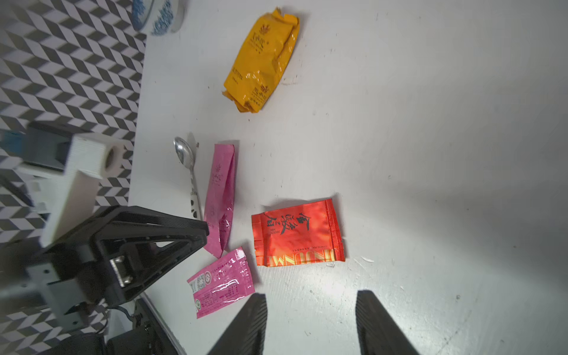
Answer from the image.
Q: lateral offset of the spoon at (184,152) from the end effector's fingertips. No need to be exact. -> 18 centimetres to the left
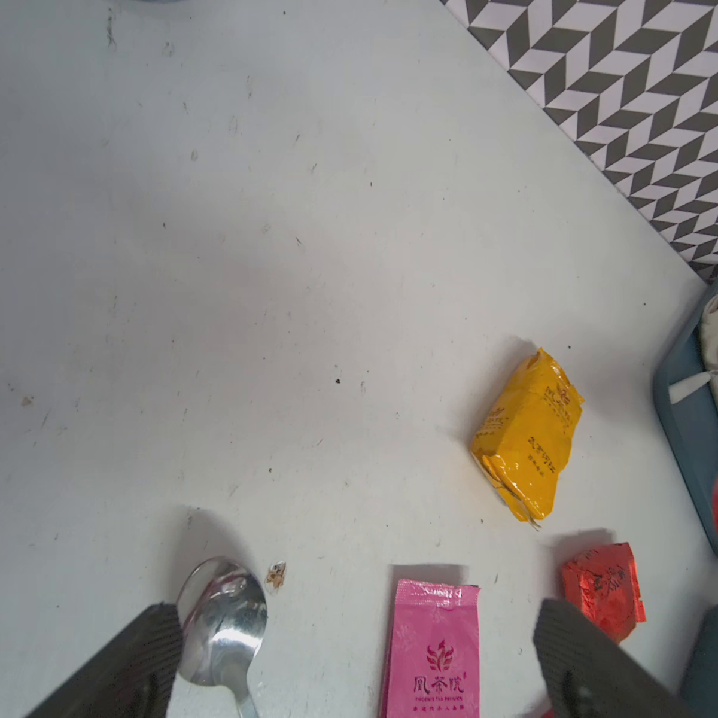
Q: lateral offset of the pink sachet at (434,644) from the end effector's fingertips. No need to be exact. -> 6 centimetres to the right
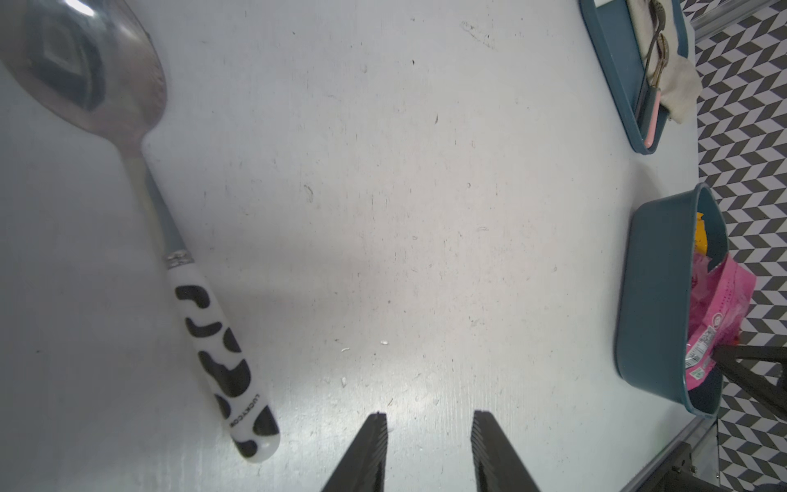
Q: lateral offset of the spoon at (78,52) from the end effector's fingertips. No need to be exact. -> 11 centimetres to the left
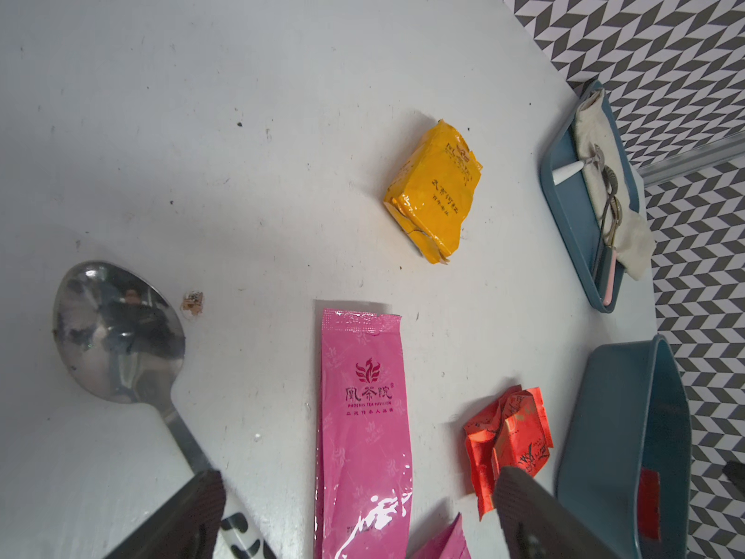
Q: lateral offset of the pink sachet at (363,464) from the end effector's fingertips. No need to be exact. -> 2 centimetres to the right
